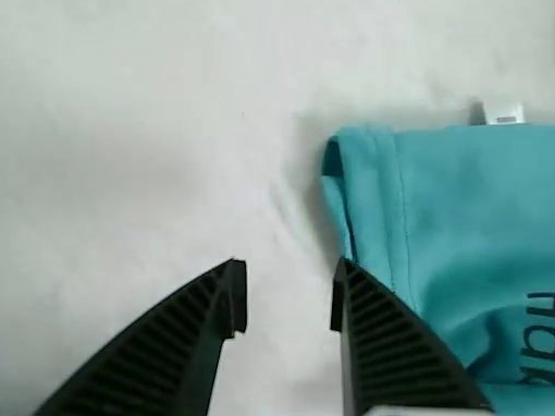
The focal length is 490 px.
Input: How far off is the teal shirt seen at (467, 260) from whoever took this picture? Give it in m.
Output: 0.188
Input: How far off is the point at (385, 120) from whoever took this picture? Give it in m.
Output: 0.178
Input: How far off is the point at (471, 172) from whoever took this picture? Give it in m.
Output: 0.179
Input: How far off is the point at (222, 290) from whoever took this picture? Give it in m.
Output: 0.119
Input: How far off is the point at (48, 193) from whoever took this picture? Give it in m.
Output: 0.190
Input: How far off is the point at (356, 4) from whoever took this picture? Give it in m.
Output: 0.168
